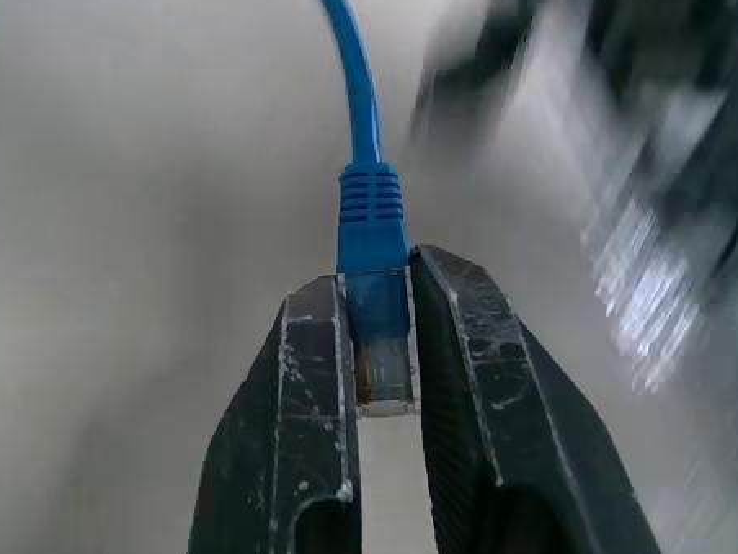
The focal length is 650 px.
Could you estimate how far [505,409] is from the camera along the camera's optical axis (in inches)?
2.58

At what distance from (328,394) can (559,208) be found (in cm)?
20.6

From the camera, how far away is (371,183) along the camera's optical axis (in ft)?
0.355

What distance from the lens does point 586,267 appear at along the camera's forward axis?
23.9 centimetres

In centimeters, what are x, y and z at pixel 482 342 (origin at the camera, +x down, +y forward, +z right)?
(0.7, 7.3, 1.2)

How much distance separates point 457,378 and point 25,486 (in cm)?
7.1

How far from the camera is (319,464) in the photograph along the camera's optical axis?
0.201 feet

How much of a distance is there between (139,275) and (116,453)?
0.135ft

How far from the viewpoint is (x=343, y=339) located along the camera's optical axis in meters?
0.076

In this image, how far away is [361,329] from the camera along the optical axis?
9.3 centimetres

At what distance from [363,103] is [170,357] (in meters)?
0.061

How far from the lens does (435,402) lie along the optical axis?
77mm

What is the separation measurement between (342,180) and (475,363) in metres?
0.050

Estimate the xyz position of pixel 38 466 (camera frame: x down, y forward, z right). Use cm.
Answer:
(3.0, 9.8, -5.2)

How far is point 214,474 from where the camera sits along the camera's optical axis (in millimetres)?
61

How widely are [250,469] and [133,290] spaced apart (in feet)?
0.263

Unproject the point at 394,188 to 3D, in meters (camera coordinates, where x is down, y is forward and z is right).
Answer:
(-0.015, 0.108, 0.004)

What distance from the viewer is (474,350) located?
0.072 meters
